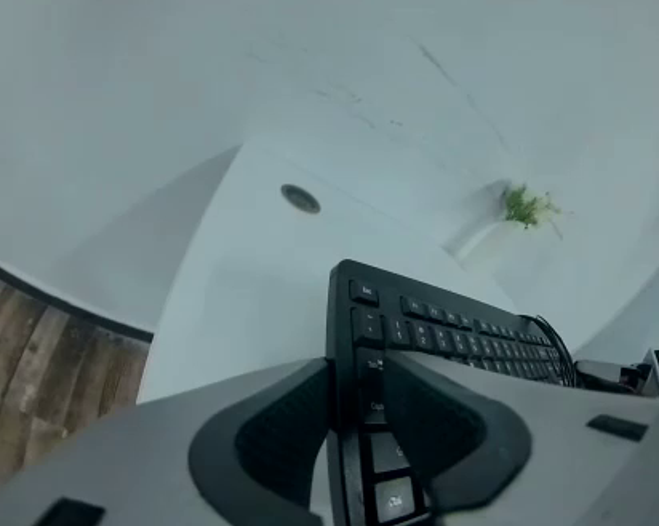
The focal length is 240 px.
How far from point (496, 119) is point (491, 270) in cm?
57.7

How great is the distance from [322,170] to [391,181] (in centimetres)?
14.9

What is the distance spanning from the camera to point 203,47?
26.9 cm

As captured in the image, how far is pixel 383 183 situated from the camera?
1.563ft

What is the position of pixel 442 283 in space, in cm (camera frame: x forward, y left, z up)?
(45.5, -22.5, -4.6)

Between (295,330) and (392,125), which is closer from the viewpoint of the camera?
(295,330)

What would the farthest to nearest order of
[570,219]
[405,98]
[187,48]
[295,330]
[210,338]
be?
1. [570,219]
2. [405,98]
3. [187,48]
4. [295,330]
5. [210,338]

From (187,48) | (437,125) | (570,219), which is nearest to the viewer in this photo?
(187,48)

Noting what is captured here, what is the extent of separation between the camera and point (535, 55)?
11.65 inches

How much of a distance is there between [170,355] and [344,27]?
45.8 cm

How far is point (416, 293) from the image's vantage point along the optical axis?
5.61 inches

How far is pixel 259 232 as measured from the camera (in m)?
0.253

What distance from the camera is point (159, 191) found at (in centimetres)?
40.9

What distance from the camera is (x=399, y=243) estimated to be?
1.523 feet

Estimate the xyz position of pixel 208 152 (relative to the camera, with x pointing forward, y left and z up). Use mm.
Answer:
(382, 217, 188)

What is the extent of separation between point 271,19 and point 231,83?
0.118 meters

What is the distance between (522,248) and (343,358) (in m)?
0.952

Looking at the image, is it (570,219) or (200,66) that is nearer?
(200,66)

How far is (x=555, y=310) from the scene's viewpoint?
141.3cm

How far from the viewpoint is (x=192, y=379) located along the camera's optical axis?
13.0cm

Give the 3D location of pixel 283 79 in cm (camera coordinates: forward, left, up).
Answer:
(32.2, 8.1, 29.1)

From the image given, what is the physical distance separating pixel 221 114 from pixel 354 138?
0.774ft
